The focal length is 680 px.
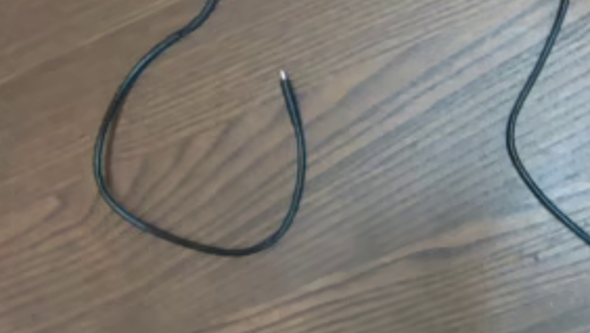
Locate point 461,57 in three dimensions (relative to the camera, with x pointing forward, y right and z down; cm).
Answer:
(42.5, 10.7, -7.0)

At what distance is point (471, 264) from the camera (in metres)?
0.413

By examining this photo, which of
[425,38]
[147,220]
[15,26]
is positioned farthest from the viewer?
[15,26]

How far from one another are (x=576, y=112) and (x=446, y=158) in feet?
0.282

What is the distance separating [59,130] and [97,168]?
0.129ft

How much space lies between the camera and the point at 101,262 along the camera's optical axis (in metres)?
0.485

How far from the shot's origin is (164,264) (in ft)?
1.550

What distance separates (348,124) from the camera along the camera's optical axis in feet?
1.455

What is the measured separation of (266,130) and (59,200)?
15.3 centimetres

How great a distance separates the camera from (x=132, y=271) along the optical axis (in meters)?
0.479

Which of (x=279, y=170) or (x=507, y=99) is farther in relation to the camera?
(x=279, y=170)

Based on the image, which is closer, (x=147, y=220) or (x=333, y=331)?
(x=333, y=331)

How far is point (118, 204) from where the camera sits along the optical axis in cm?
48.2

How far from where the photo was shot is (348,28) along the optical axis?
44.9 cm

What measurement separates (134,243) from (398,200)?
18.0 cm

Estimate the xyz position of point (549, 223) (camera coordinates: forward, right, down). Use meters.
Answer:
(0.401, 0.157, 0.035)

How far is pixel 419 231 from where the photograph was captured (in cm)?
42.4

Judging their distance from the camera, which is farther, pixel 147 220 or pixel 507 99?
pixel 147 220

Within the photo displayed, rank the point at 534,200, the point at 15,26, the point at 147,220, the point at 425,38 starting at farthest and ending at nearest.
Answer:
the point at 15,26, the point at 147,220, the point at 425,38, the point at 534,200

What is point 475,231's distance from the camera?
0.414 meters

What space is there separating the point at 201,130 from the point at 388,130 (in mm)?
125

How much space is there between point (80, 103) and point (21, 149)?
0.173 ft

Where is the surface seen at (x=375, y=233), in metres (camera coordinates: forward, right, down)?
(0.432, 0.053, 0.043)
